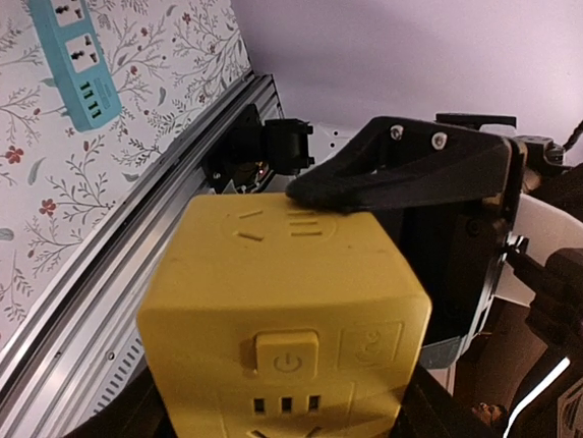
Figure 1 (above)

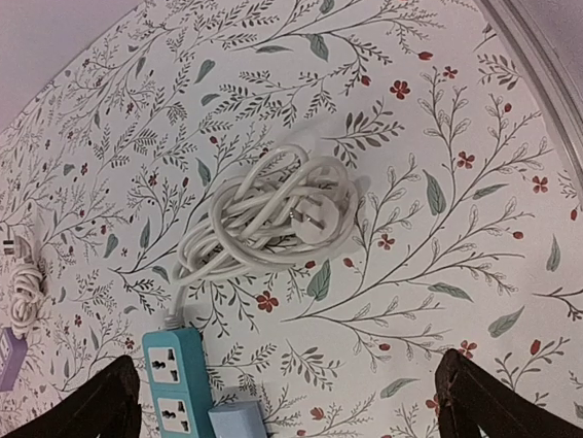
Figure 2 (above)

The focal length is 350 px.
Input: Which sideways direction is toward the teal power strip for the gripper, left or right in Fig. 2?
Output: Left.
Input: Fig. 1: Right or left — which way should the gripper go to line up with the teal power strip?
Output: Left.
